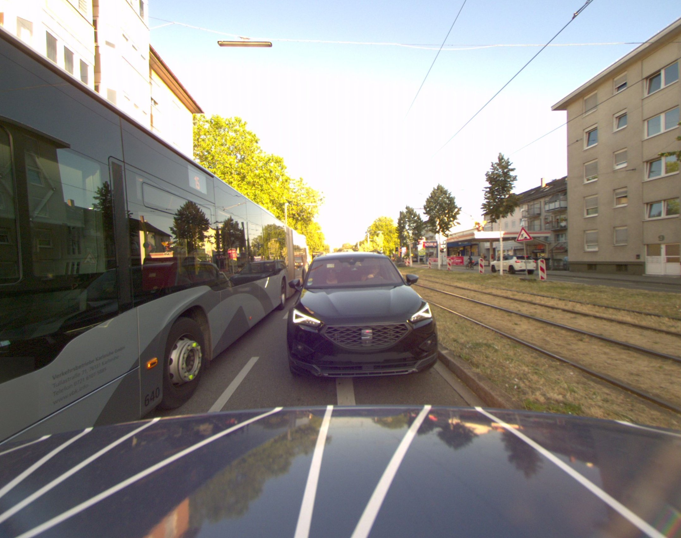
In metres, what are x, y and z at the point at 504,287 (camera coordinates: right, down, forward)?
(7.92, 0.90, 14.31)

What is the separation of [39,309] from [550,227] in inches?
2324

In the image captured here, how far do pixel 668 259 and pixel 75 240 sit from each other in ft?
96.9

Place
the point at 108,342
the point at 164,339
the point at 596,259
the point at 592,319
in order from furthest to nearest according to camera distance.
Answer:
1. the point at 596,259
2. the point at 592,319
3. the point at 164,339
4. the point at 108,342

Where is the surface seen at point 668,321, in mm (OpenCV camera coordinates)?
(7615, 1204, 7041)

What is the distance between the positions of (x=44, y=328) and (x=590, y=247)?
3094cm

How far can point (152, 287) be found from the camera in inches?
118

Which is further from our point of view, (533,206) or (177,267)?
(533,206)

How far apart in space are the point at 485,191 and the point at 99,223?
1971cm

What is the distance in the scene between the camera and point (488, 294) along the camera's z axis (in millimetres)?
12063

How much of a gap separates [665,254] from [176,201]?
26884 mm

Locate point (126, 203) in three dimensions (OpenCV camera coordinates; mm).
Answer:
(-1727, -524, 2245)

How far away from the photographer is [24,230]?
1.58 meters

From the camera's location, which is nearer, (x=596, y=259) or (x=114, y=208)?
(x=114, y=208)

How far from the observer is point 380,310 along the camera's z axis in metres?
3.56

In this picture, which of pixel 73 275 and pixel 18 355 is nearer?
pixel 18 355

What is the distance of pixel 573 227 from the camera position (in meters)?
24.9

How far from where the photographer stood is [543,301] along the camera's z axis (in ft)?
33.3

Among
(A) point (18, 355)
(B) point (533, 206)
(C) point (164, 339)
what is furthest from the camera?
(B) point (533, 206)

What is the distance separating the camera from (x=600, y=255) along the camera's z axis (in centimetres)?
2265

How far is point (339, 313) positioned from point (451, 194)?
27266mm

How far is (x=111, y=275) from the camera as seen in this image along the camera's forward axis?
206 centimetres

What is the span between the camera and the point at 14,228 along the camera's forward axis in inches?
59.7
